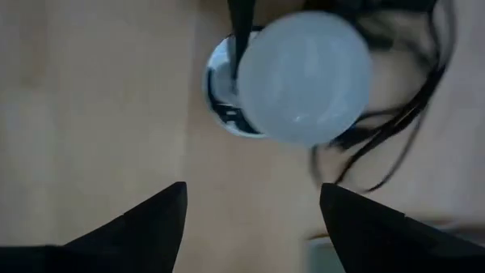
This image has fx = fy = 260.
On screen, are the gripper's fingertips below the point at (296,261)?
no
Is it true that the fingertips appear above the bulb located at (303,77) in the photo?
no
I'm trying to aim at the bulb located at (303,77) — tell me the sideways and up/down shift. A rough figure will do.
2 cm right, then 4 cm up
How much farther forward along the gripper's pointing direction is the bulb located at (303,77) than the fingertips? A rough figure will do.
2 cm
